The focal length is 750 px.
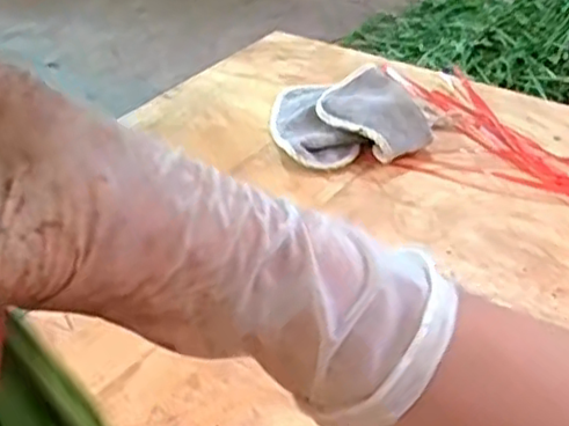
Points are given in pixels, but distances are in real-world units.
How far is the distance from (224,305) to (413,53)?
2022 mm

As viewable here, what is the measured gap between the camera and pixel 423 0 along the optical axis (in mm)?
2424

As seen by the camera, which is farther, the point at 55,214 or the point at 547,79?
the point at 547,79

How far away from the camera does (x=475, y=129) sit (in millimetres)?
799

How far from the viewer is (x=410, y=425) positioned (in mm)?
216

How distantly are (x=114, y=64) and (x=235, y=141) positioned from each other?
171.8 cm

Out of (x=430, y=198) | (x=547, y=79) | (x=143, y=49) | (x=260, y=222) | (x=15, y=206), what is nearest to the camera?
(x=15, y=206)

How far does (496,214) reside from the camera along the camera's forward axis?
2.247 feet

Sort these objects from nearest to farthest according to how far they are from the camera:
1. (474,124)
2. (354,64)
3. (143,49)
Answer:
(474,124) → (354,64) → (143,49)

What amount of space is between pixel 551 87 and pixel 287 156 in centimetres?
126.5

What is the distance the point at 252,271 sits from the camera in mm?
191

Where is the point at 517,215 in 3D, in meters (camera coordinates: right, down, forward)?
(0.216, 0.003, 0.684)

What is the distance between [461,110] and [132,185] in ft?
2.33

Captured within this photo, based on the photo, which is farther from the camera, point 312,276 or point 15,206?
point 312,276

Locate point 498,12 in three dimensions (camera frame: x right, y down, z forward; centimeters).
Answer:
(58.6, -55.0, 202.2)

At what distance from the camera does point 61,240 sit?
16.6cm

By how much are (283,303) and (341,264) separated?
0.02m

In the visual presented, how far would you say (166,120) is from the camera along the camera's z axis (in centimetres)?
88.4

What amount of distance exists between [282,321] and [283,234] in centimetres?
2.3

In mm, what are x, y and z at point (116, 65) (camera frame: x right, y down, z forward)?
(-536, -472, 2418)

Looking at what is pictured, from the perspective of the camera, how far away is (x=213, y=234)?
185 millimetres

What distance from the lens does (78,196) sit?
170 mm

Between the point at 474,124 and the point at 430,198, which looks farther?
the point at 474,124
